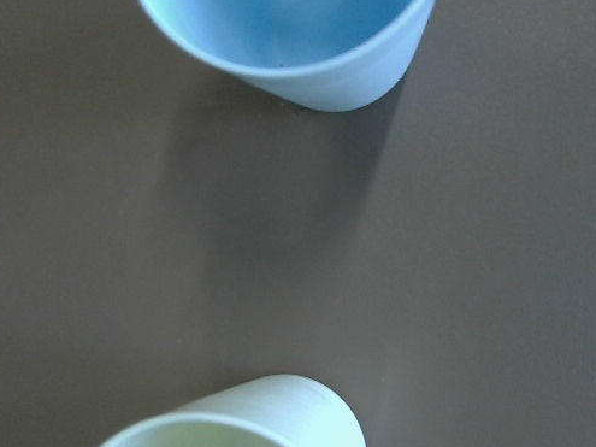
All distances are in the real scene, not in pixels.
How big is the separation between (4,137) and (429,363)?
190mm

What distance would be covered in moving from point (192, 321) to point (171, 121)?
0.077m

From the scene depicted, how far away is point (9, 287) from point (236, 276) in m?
0.096

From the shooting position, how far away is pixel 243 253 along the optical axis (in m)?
0.210

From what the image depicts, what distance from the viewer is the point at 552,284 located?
186 millimetres

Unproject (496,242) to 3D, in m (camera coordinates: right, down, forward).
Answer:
(0.069, 0.007, 0.190)

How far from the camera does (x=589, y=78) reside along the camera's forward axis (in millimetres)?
186

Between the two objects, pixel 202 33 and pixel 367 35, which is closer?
pixel 202 33

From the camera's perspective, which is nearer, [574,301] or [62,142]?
[574,301]

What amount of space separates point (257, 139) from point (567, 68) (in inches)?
4.40

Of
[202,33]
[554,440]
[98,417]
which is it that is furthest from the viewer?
[98,417]

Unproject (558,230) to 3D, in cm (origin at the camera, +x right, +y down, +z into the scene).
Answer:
(8.9, 0.2, 18.6)

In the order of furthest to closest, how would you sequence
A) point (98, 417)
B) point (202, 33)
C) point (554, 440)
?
point (98, 417)
point (554, 440)
point (202, 33)

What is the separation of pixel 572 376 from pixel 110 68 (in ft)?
0.674

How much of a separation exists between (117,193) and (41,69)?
6.0 centimetres

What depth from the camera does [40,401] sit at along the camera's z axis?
0.744 feet

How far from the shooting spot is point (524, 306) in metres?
0.187

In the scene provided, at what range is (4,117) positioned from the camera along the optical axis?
23.4 centimetres

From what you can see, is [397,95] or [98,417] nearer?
[397,95]

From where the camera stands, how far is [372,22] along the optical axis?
0.663 ft

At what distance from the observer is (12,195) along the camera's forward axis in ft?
0.762

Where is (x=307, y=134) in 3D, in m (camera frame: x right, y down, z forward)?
(0.004, -0.033, 0.206)

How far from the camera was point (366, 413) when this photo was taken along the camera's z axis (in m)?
0.198
